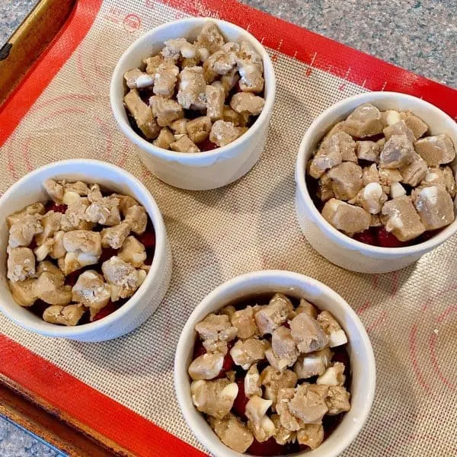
viewer distance to the white ramekin seen at (206, 161)	47.8cm.
the white ramekin seen at (206, 161)_width	10.1cm.
the cookie dough chunk seen at (346, 216) len	2.6cm.
